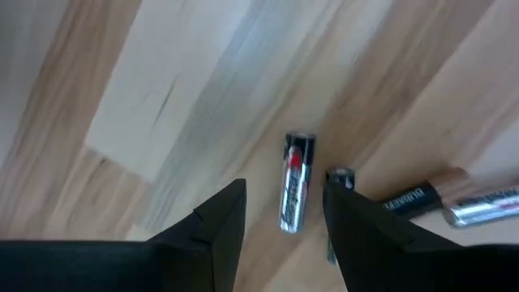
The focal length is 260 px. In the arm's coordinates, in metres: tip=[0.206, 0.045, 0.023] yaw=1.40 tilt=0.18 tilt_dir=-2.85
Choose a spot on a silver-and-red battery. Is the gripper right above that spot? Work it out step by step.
Silver-and-red battery: pixel (296, 191)
Where the gripper would land: (286, 180)
Error right in the picture ≈ 0.005 m
Error up in the picture ≈ -0.005 m
Picture right, in the arm's axes = (cos(yaw), sin(yaw)) = (cos(1.40), sin(1.40)) = (0.170, 0.985)
Picture up, in the arm's axes = (-sin(yaw), cos(yaw)) = (-0.985, 0.170)
Move = error right × picture right + error up × picture up = 0.005 × (0.170, 0.985) + (-0.005) × (-0.985, 0.170) = (0.006, 0.004) m
Goal = tip + move = (0.206, 0.045) + (0.006, 0.004) = (0.212, 0.049) m
Length of the move = √(0.006² + 0.004²) = 0.007 m
Lined up (within 0.02 m)? 0.007 < 0.02, so yes
